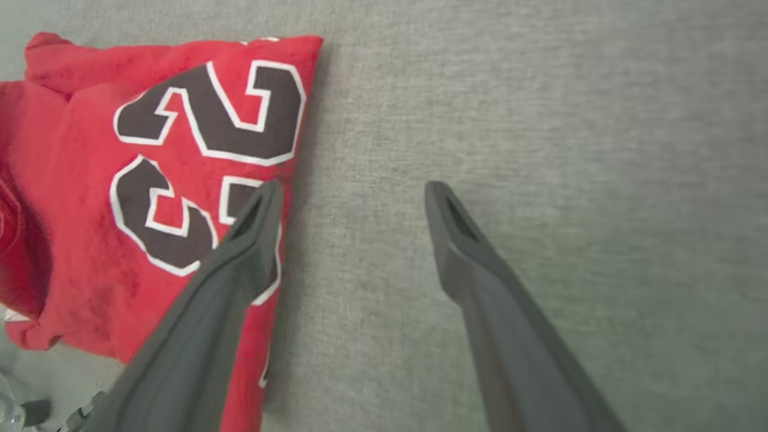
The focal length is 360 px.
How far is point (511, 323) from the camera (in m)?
0.067
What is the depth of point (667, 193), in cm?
10.0
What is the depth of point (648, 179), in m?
0.102
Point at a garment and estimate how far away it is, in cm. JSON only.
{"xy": [116, 149], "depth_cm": 15.0}
